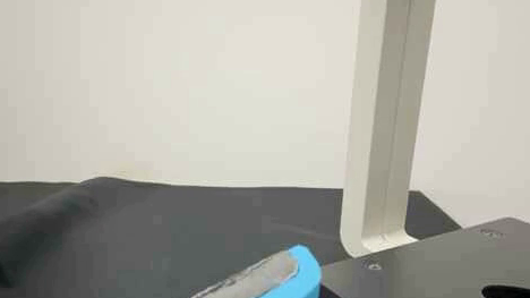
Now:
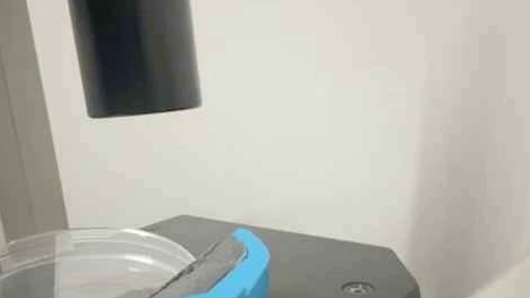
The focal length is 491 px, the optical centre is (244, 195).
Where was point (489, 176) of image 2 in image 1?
out of view
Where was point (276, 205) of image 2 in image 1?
out of view
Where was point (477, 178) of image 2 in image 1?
out of view
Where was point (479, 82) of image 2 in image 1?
out of view
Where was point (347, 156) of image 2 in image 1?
out of view
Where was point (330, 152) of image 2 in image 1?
out of view
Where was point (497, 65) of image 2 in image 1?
out of view
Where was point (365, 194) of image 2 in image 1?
out of view
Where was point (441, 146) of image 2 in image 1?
out of view
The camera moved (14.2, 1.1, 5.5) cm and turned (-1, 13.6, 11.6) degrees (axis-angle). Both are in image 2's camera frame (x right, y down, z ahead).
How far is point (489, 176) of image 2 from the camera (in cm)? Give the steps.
Match in image 1: out of view, so can't triangulate
Depth by eye ≈ 37.6 cm
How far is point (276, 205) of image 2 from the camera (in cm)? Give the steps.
Match in image 1: out of view, so can't triangulate
Depth by eye ≈ 46.7 cm
